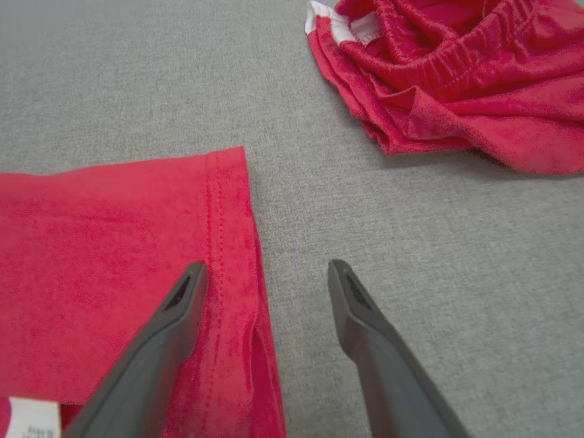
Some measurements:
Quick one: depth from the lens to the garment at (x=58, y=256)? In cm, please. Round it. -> Approx. 11 centimetres
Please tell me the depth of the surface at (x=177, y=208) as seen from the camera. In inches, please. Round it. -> Approx. 5 inches
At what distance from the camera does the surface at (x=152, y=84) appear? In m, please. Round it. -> Approx. 0.17 metres
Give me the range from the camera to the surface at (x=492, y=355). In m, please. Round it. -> Approx. 0.11 metres
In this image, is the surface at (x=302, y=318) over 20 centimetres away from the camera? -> No
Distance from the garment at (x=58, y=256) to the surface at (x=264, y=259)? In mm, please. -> Approx. 80 millimetres
